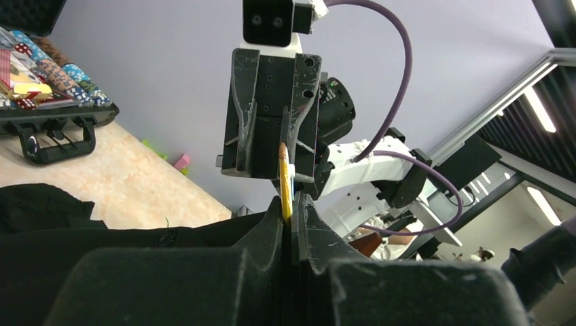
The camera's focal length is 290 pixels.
depth of the spot at pixel <4, 131> = 0.410 m
the spot at pixel <81, 86> distance from the spot at pixel <246, 20> = 0.513 m
the spot at pixel <239, 113> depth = 0.194 m
distance from camera to the spot at pixel <361, 44> = 0.718 m
closer one (the spot at pixel <246, 20>, the spot at pixel <81, 86>) = the spot at pixel <246, 20>
camera-to-spot at pixel <449, 124> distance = 0.854 m
the spot at pixel <246, 115> depth (from camera) = 0.192 m
